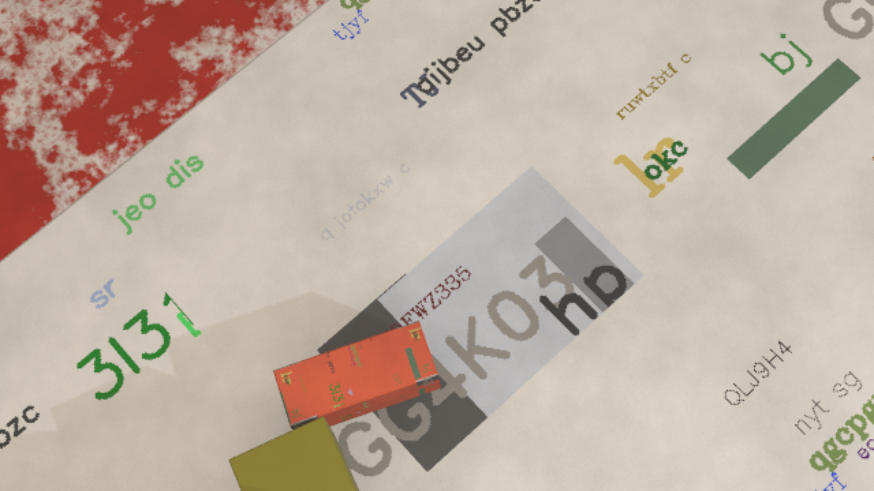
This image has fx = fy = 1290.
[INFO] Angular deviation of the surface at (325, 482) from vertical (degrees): 90
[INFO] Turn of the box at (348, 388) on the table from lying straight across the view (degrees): 19
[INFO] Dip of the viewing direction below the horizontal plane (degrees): 70
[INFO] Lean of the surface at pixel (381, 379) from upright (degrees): 90
